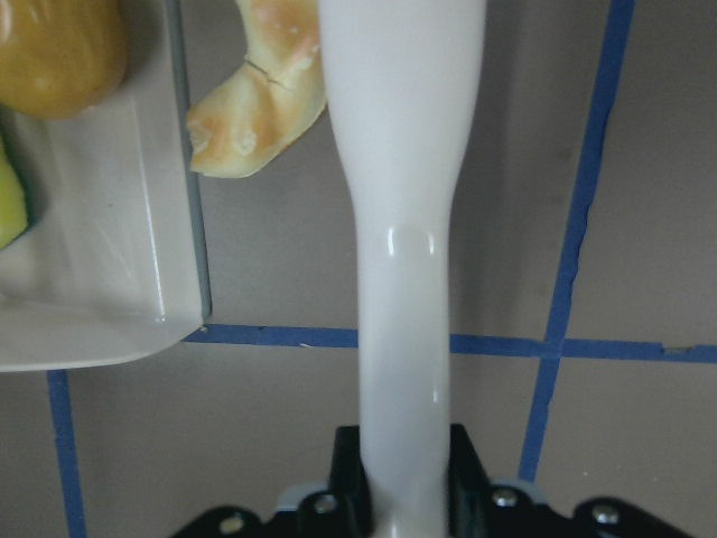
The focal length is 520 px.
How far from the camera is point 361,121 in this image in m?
0.124

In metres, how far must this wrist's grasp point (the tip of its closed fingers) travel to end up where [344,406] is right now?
0.103

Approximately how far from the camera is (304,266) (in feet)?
0.778

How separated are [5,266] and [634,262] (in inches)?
11.16

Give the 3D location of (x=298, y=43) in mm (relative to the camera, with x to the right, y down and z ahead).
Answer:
(-21, -78, 177)

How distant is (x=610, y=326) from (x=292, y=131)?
174 mm

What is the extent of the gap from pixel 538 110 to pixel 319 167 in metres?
0.095

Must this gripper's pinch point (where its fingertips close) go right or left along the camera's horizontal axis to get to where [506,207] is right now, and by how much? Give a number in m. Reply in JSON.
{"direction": "right", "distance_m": 0.053}

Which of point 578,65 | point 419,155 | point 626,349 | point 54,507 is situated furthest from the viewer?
point 54,507

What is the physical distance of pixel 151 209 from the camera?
22.4 cm

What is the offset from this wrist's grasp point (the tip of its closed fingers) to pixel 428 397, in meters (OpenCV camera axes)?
(0.005, -0.026, -0.031)

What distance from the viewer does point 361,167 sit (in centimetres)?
12.6

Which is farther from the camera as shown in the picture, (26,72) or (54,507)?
(54,507)

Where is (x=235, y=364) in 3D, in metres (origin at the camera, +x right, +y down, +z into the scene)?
(-0.060, 0.046, 0.252)

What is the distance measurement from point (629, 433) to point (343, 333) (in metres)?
0.158

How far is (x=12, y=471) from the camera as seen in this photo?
270 mm

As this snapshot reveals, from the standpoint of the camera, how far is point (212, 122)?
0.192 m

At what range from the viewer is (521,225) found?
0.233 meters

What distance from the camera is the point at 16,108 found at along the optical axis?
0.188 m

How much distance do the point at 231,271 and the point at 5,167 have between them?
98mm

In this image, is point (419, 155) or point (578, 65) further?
point (578, 65)

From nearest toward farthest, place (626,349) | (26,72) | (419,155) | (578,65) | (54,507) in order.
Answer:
(419,155), (26,72), (578,65), (626,349), (54,507)

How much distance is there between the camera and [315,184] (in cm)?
22.5

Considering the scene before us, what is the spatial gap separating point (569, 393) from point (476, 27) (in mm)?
198

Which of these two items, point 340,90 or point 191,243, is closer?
point 340,90

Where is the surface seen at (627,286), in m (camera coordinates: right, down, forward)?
(0.125, 0.007, 0.243)

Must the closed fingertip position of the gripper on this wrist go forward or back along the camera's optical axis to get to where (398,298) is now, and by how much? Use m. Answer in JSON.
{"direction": "back", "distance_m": 0.034}
